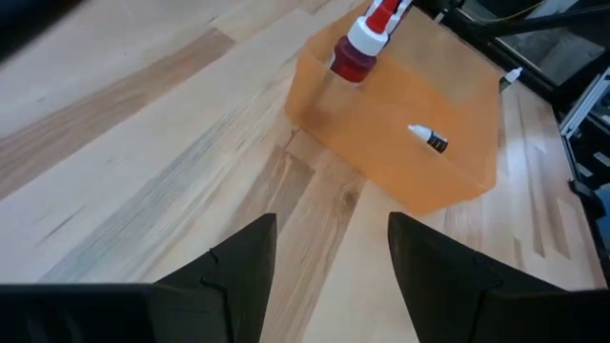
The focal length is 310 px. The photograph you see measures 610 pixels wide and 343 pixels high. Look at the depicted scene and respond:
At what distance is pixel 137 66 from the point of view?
238 mm

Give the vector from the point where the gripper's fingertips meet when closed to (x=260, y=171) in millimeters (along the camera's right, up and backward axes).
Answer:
(-46, 22, -126)

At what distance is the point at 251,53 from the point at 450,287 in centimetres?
29.5

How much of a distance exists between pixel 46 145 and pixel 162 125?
2.62 inches

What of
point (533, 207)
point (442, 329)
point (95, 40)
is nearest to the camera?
point (442, 329)

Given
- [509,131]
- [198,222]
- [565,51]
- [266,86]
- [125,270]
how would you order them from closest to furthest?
[125,270] → [198,222] → [266,86] → [509,131] → [565,51]

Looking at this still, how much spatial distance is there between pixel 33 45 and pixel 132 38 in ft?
0.211

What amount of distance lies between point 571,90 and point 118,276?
0.830 m

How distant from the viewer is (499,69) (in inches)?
25.54

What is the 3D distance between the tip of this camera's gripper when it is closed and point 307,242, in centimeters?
11.4

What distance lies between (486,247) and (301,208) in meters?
0.200

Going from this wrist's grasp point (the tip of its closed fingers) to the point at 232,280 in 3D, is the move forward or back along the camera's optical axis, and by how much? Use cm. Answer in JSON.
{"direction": "back", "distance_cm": 4.6}

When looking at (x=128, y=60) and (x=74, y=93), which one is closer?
(x=74, y=93)

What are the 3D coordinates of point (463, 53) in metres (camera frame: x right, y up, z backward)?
(0.204, 0.157, -0.398)

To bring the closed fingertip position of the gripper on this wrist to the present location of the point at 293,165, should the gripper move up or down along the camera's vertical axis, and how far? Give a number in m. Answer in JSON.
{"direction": "up", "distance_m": 0.026}

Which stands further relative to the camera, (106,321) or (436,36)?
(436,36)

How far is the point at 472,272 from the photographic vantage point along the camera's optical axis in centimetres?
6.3

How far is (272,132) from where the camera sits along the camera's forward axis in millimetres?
262

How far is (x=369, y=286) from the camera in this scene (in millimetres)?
222

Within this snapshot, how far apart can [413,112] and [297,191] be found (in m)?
0.217

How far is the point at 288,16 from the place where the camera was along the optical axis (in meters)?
0.380

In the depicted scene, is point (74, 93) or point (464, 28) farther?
point (464, 28)

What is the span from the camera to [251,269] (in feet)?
0.245

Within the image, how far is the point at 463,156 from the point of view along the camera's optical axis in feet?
1.095

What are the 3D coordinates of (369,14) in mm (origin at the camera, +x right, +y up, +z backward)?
(44, 113, -217)

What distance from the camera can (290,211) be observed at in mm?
228

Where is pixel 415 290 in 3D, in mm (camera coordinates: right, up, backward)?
(30, -32, -84)
